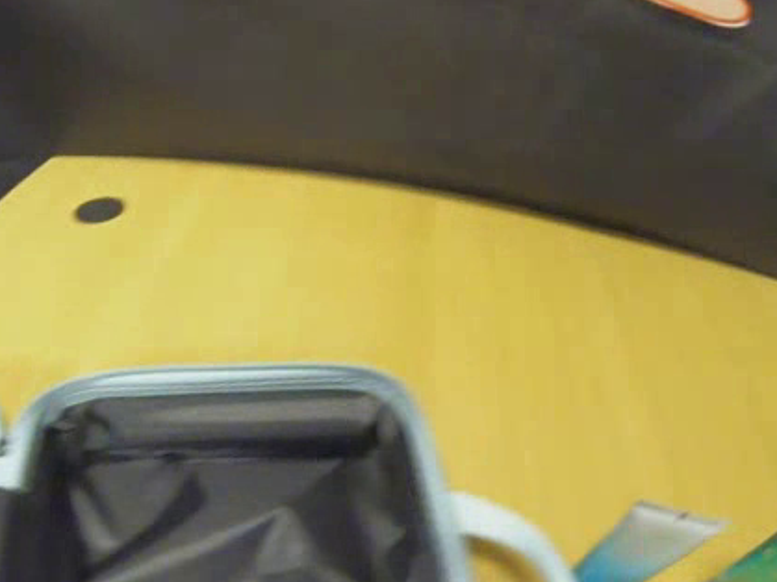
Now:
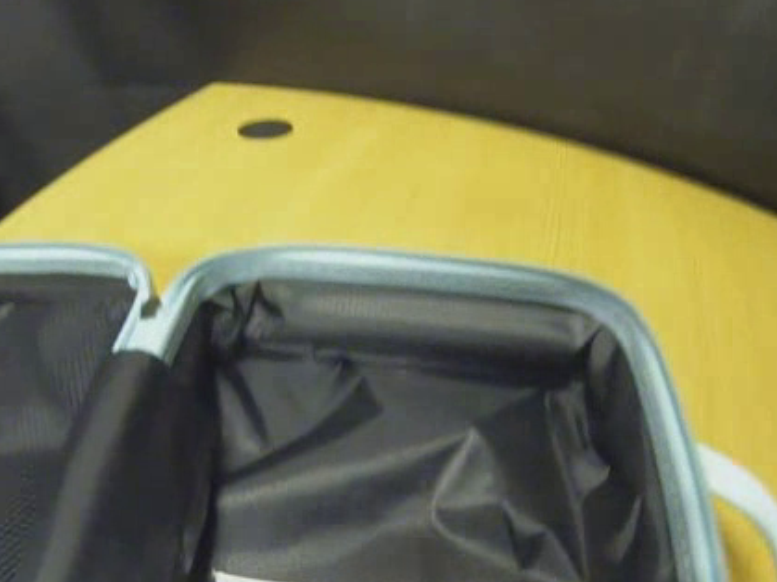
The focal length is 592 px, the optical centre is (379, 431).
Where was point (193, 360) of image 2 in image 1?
[48, 478]
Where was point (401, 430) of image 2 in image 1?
[225, 515]
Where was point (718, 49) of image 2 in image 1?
[529, 79]
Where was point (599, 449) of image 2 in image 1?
[393, 509]
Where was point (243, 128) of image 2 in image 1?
[80, 211]
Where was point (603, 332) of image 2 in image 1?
[386, 409]
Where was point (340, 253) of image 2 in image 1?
[149, 371]
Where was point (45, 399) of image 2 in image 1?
out of view
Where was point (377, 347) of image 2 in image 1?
[199, 445]
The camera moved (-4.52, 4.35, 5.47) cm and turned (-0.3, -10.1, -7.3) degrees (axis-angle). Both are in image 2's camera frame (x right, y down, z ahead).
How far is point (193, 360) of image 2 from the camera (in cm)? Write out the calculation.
Same point in image 1: (48, 478)
Lens distortion: too large to triangulate
Depth by eye ~ 24.8 cm
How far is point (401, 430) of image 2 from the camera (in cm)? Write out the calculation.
Same point in image 1: (225, 515)
Lens distortion: too large to triangulate
Depth by eye ~ 28.0 cm
